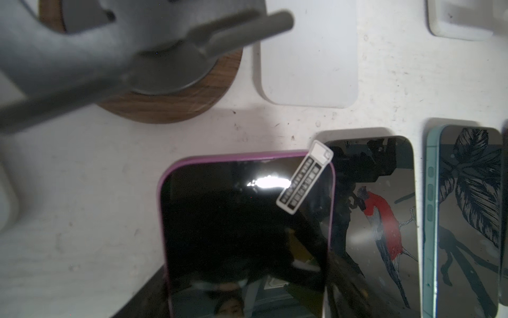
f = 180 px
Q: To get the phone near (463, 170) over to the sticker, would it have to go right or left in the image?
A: Left
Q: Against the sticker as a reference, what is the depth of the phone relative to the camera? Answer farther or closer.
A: Farther
